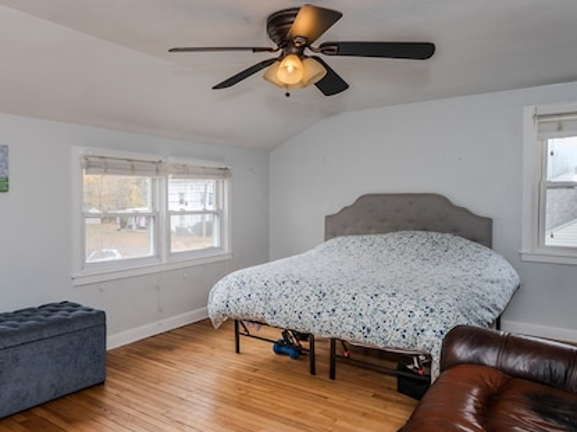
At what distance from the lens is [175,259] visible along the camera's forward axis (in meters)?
4.72

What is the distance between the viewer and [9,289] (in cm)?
316

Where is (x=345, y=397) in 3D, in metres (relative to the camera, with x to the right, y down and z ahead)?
(0.38, 1.28, 3.22)

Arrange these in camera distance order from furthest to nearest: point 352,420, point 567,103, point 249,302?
point 567,103, point 249,302, point 352,420

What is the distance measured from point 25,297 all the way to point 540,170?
15.8 feet

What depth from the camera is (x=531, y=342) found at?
7.83 feet

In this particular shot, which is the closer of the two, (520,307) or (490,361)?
(490,361)

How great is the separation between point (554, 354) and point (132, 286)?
3346 mm

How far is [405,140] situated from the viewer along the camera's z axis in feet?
17.1

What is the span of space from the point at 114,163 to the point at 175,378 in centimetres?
197

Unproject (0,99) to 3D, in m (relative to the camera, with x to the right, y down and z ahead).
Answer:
(-2.08, -0.84, 2.91)

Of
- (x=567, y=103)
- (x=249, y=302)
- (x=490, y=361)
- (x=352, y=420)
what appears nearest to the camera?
(x=490, y=361)

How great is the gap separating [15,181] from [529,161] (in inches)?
185

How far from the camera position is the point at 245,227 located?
5.72m

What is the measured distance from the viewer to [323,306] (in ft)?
10.7

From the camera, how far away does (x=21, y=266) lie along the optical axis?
10.6 feet

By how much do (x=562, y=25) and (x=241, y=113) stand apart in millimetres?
2778

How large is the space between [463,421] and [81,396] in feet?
8.16

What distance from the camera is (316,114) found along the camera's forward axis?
5440 mm

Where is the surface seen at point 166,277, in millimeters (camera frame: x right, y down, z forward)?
(-1308, 648, 4558)

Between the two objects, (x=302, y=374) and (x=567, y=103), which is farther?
(x=567, y=103)

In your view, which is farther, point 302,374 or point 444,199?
point 444,199

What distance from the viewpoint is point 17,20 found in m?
2.34
